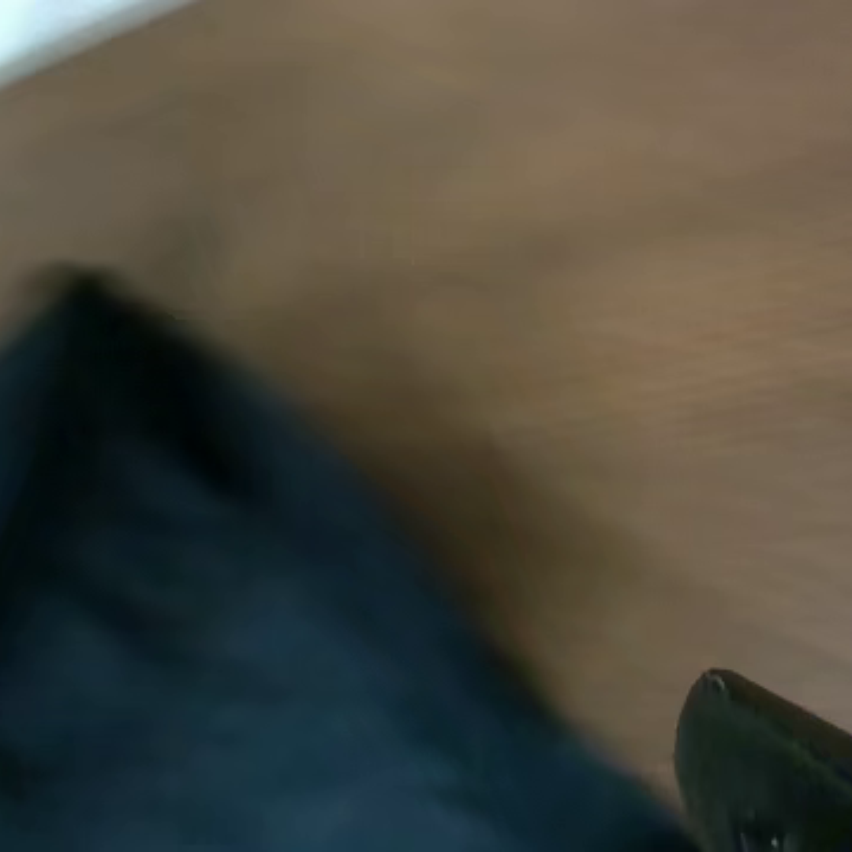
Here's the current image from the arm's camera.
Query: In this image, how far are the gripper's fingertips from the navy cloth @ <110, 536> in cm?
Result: about 12.8 cm
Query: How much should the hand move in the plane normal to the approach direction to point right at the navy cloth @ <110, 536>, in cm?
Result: left by 6.1 cm / down by 4.3 cm
